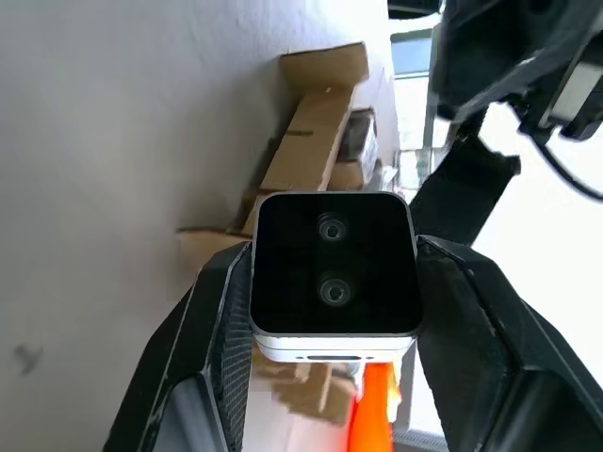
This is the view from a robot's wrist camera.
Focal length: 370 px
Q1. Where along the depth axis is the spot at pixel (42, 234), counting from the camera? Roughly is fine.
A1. ~0.10 metres

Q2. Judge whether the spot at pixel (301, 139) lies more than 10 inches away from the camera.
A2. nope

